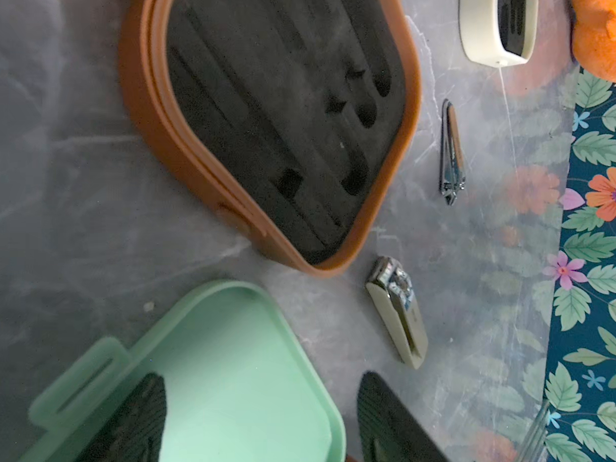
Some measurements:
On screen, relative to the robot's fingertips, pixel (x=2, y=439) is lower.
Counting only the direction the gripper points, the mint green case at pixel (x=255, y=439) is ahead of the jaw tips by 1.0 cm.
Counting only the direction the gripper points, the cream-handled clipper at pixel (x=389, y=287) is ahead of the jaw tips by 6.8 cm.
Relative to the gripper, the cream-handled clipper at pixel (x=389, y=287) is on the right.
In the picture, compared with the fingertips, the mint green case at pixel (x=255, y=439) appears lower.
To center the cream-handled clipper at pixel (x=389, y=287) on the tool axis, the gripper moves 6.0 cm to the right and 2.4 cm down.
